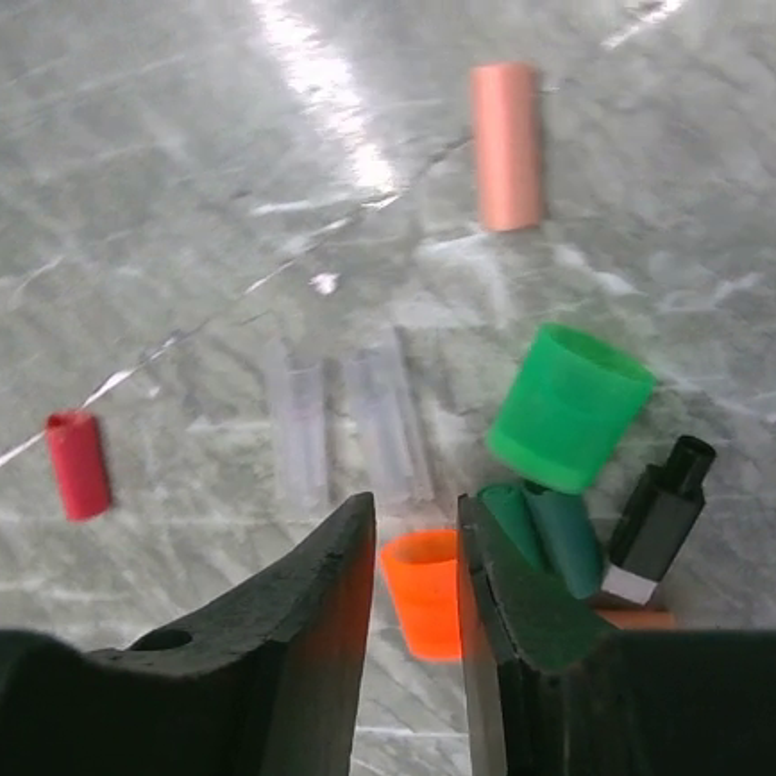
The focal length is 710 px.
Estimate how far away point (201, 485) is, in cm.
19.8
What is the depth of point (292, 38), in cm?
14.5
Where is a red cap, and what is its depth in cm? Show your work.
Location: (72, 430)
Opposite edges: (67, 412), (88, 517)
Size in the image = sqrt((88 - 67)^2 + (517 - 412)^2) = 107 px
Real size ≈ 3.1 cm
Distance from the camera = focal length * real size / size in the image = 710 * 3.1 / 107 = 20.6 cm
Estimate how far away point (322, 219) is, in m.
0.159
